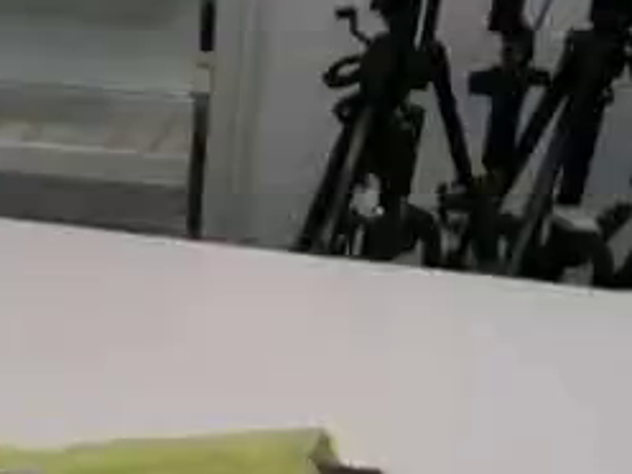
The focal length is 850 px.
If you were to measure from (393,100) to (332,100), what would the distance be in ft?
1.52

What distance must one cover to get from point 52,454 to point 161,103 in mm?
1096

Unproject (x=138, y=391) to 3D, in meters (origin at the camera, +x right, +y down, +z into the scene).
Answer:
(-0.088, 0.076, 0.407)

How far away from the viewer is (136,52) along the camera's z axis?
1.40 meters

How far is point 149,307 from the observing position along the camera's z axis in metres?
0.50

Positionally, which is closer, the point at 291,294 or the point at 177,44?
the point at 291,294

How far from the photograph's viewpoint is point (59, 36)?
1395mm

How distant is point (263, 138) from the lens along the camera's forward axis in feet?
5.16

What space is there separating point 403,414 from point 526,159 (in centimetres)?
89.0

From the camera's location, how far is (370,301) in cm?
55.3

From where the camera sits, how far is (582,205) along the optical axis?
4.426ft

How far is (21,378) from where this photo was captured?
1.317ft

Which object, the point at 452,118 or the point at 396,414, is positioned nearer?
the point at 396,414

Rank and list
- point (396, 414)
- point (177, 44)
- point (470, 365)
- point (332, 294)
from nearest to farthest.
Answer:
point (396, 414) → point (470, 365) → point (332, 294) → point (177, 44)

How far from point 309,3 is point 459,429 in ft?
3.99

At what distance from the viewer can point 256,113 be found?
5.098 feet

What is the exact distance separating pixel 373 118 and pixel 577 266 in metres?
0.39

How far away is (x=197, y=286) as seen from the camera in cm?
54.1

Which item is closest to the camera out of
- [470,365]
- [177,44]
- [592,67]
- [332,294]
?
[470,365]

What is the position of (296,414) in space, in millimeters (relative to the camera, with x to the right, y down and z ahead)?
(-10, 85, 407)

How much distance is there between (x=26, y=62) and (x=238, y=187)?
428 millimetres

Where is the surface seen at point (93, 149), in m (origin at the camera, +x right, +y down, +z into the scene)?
(-0.284, -0.112, 1.055)

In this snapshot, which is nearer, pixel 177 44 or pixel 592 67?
pixel 592 67
